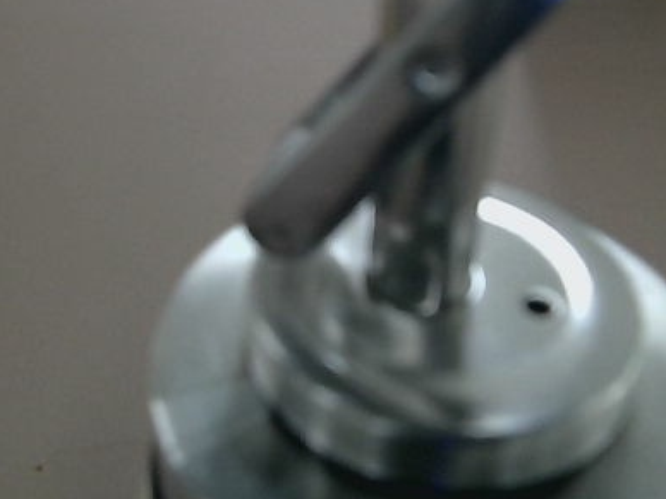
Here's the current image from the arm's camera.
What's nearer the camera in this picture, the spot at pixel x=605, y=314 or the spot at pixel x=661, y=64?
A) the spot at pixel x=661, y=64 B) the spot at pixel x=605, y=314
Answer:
B
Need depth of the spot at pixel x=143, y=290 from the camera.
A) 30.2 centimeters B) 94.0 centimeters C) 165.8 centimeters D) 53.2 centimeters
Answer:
A
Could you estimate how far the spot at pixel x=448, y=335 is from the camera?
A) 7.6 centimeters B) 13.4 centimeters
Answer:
B
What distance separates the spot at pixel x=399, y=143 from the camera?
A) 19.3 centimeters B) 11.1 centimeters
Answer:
B
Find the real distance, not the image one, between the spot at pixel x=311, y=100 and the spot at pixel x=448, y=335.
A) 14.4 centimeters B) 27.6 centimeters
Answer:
B
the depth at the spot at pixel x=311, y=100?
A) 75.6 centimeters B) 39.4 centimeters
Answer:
B
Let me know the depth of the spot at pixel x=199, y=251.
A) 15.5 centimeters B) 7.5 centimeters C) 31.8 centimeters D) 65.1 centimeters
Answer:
C
